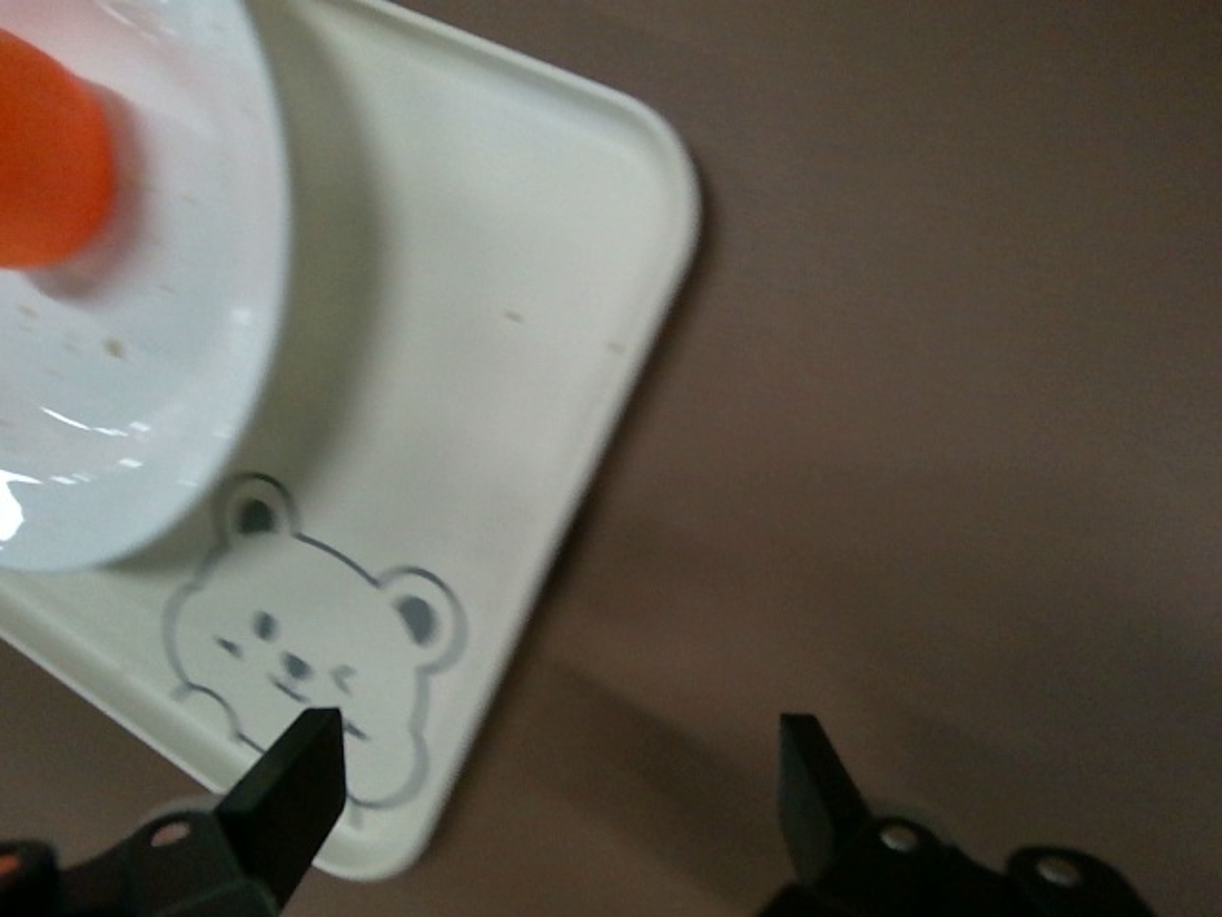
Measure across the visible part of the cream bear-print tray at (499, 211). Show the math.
Actual span ≈ 26.7 cm
Edges: (191, 770), (504, 50)
Span in the image = √((504 - 191)² + (770 - 50)²) = 785 px
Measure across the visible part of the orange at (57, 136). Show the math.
Actual span ≈ 6.4 cm
Edges: (57, 62), (57, 260)
Span in the image = 260 - 62 = 198 px
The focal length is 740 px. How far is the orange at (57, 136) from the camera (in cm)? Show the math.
Distance from the camera = focal length · actual span / span in the image = 740 · 6.4 / 198 = 23.9 cm
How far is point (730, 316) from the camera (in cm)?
21.0
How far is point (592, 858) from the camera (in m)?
0.237
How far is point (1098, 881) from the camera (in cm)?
9.3
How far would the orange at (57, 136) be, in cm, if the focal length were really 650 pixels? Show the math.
Distance from the camera = focal length · actual span / span in the image = 650 · 6.4 / 198 = 21.0 cm
